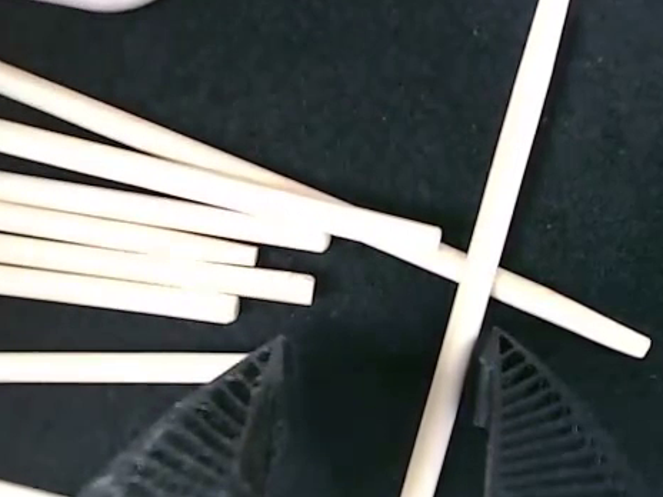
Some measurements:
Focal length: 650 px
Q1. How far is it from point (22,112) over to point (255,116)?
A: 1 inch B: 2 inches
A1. B

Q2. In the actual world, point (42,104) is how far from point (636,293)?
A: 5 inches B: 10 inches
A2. A

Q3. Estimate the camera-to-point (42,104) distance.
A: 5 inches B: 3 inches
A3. A

